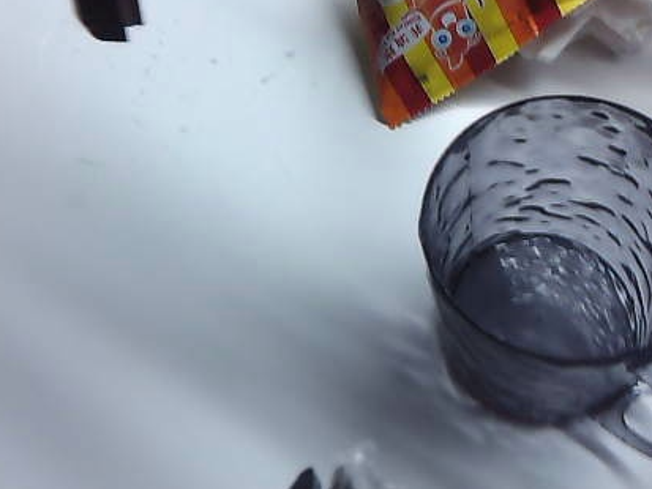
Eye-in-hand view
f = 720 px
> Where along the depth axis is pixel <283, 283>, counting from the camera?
It's 29.3 cm away.
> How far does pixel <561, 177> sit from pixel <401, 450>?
I get 11.2 cm.
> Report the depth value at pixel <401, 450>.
Depth: 26.0 cm.
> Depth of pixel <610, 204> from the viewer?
Depth: 23.0 cm.
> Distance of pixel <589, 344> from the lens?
About 25.5 cm.
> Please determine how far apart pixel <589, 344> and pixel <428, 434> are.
Around 6.6 cm, point to point.
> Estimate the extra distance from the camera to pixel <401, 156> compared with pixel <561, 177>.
It's 7.5 cm farther away.
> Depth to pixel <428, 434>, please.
Around 26.1 cm.
